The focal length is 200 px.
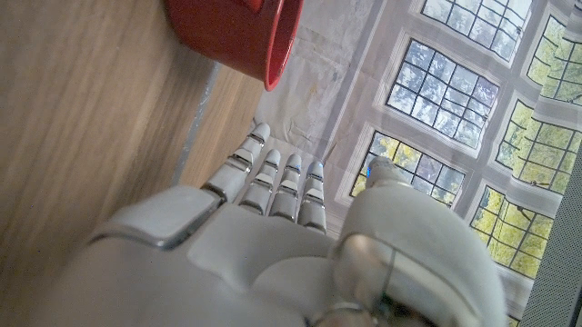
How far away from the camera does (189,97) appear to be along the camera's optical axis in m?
0.21

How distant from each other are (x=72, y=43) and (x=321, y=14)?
0.54 metres

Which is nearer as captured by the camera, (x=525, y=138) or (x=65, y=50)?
(x=65, y=50)

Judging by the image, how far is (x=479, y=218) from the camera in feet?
1.76

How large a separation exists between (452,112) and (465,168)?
0.458 feet

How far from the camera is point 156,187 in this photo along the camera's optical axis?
210 mm

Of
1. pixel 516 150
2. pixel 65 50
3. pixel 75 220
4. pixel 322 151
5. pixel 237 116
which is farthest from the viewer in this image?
pixel 516 150

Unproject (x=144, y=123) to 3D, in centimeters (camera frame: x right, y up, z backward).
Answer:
(-12.1, 3.5, -16.2)

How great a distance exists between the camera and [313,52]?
0.50 metres

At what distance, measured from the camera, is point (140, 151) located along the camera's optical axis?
0.555ft

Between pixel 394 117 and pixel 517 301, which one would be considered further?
pixel 517 301

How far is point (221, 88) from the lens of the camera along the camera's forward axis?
0.27 m

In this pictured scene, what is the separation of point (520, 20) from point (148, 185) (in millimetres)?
887

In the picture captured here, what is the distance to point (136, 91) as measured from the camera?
14.5cm

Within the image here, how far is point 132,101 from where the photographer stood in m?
0.14

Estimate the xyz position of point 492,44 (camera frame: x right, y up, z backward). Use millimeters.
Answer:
(509, 299, -520)

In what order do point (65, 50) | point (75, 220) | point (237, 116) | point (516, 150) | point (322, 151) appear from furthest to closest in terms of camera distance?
point (516, 150)
point (322, 151)
point (237, 116)
point (75, 220)
point (65, 50)

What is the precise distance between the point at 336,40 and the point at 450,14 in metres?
0.30

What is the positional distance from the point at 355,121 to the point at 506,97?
0.42 metres

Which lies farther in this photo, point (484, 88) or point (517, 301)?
point (517, 301)

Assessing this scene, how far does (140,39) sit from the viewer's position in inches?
5.26

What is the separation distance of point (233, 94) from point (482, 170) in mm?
639

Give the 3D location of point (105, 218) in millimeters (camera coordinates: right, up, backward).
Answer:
(-148, -35, -158)
